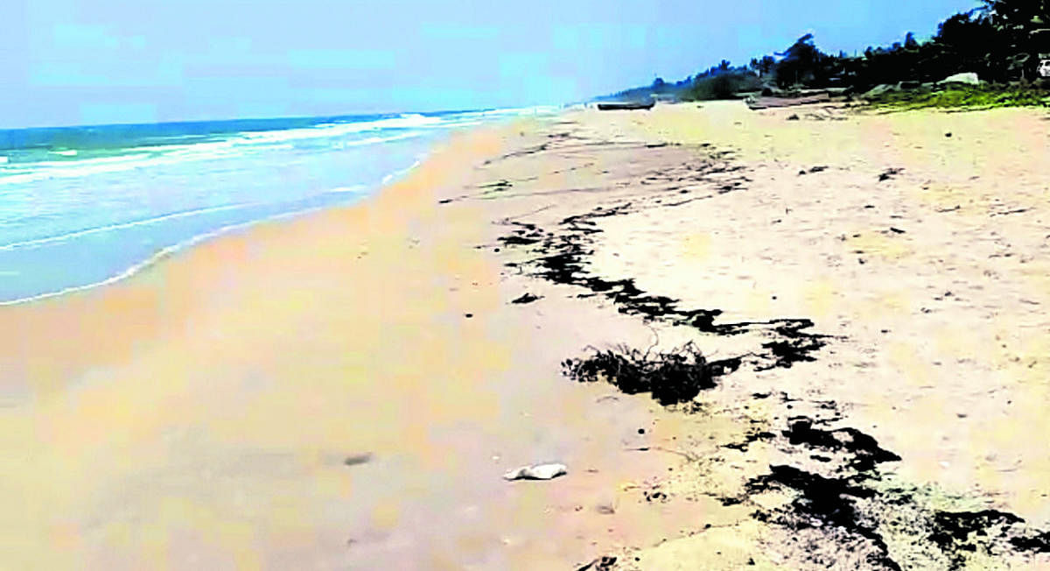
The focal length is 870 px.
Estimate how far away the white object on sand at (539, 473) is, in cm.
350.0
